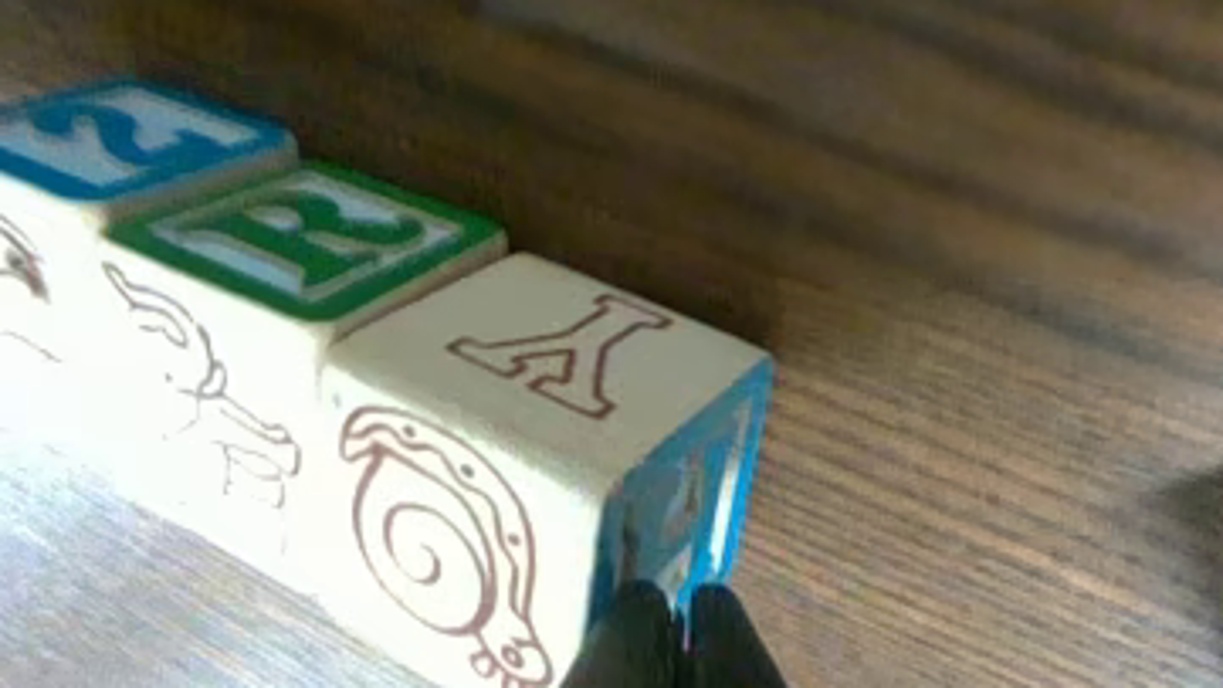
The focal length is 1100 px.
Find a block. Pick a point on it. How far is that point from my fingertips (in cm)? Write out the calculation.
Where the fingertips would meet: pixel (665, 637), depth ≈ 9.5 cm
Block: pixel (536, 428), depth ≈ 9.1 cm
Forward = object depth - fingertip depth = 9.1 - 9.5 = -0.4 cm
Right of the fingertips ≈ -1.1 cm
Down from the fingertips ≈ -1.9 cm
Total distance = √(forward² + right² + down²) = √((-0.4)² + (-1.1)² + (-1.9)²) = 2.2 cm
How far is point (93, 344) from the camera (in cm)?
11.1
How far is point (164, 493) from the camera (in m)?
0.11
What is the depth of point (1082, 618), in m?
0.11
